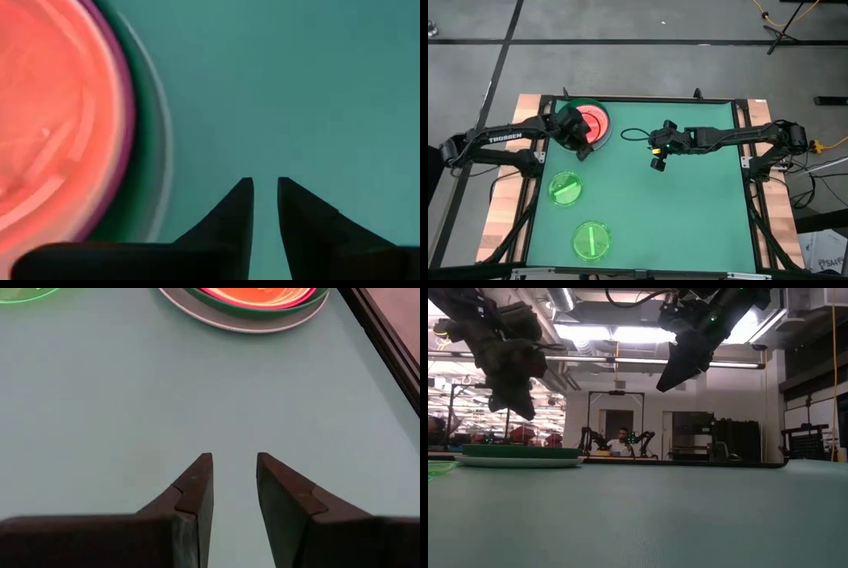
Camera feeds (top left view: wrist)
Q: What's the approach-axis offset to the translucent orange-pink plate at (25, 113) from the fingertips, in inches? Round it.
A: Roughly 2in ahead of the tips.
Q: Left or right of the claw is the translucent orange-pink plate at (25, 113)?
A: Easy: left.
